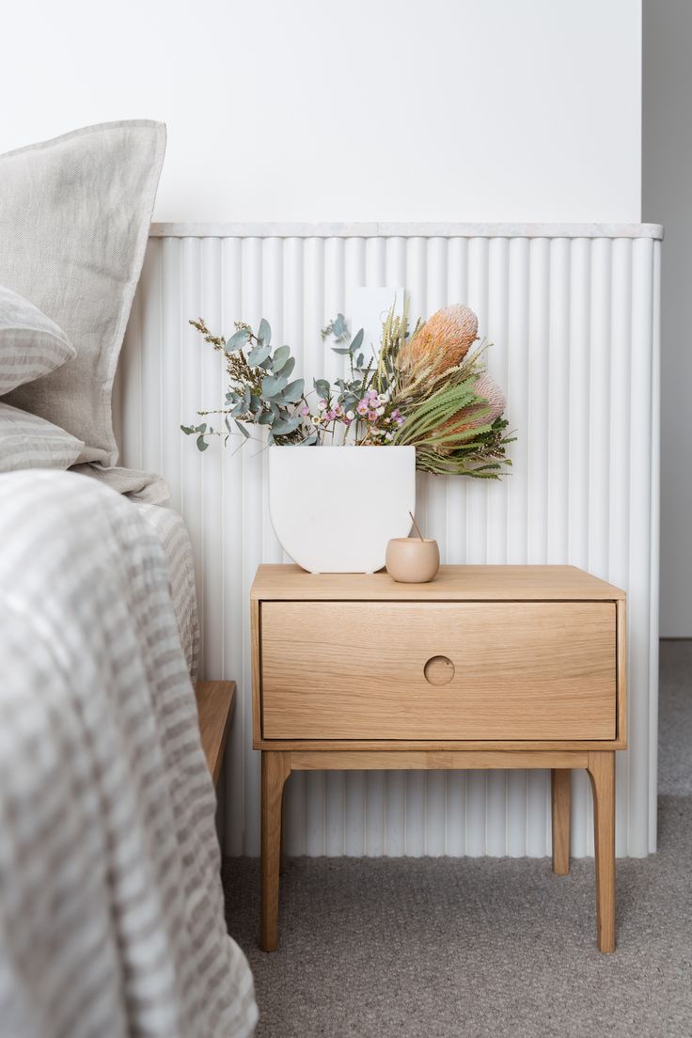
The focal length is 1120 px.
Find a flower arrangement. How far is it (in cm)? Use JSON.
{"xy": [370, 395], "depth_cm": 160.3}
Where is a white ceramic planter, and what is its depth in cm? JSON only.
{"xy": [340, 503], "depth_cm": 160.6}
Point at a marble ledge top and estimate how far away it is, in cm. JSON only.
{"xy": [407, 231], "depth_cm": 174.9}
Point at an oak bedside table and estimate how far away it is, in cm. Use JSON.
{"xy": [439, 689], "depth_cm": 146.9}
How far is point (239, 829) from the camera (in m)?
1.784
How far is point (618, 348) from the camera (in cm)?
177.4
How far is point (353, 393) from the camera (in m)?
1.629
